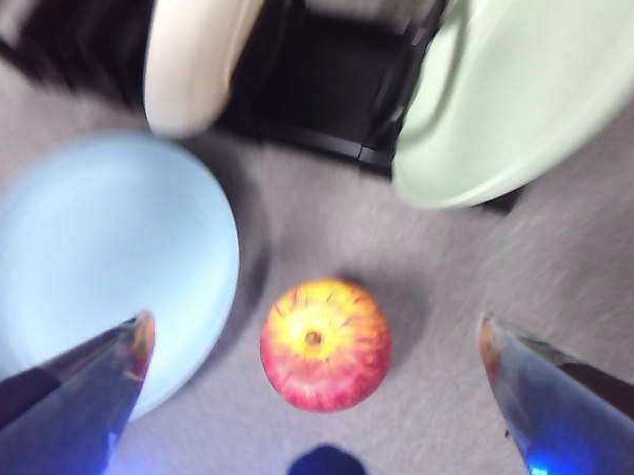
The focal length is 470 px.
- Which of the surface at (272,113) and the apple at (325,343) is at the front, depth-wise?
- The apple at (325,343)
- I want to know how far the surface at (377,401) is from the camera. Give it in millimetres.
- 285 millimetres
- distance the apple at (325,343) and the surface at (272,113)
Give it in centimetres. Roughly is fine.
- 18 centimetres
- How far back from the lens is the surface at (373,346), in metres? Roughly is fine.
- 0.23 metres
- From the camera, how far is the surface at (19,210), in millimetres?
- 366 millimetres
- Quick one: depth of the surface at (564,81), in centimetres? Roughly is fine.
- 19 centimetres
